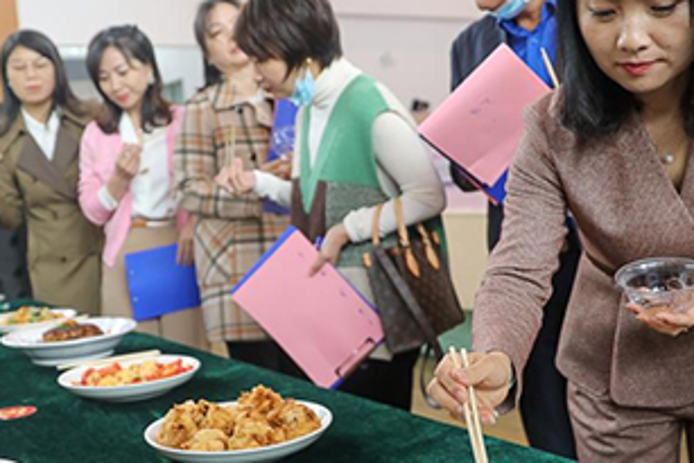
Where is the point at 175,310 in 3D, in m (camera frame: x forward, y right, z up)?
(2.71, -0.54, -0.25)

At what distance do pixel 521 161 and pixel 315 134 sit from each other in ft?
2.71

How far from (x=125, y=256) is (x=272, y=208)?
498 mm

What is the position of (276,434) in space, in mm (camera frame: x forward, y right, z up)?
(1121, -91, -265)

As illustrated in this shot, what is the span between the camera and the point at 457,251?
420 cm

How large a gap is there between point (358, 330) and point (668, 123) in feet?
2.81

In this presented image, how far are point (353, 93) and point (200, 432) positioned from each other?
1.02 meters

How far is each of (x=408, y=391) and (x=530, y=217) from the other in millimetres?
921

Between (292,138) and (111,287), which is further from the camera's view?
(111,287)

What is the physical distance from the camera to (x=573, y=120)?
1200 mm

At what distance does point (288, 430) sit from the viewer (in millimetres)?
1144

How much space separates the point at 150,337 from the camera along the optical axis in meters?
2.03

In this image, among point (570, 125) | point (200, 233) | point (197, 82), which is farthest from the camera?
point (197, 82)

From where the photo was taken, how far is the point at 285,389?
1.46 m

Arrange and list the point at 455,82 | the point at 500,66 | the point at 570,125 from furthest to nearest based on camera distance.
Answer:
the point at 455,82
the point at 500,66
the point at 570,125

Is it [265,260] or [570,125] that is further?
[265,260]

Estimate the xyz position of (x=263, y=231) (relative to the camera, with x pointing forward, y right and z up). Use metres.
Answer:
(2.52, -0.24, 0.00)

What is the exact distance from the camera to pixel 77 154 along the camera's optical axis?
299 cm

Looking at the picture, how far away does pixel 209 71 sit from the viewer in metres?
3.17

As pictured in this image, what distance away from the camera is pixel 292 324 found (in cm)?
186

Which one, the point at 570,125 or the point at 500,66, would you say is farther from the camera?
the point at 500,66

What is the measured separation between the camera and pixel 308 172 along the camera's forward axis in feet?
6.70

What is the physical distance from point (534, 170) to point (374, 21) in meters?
8.03
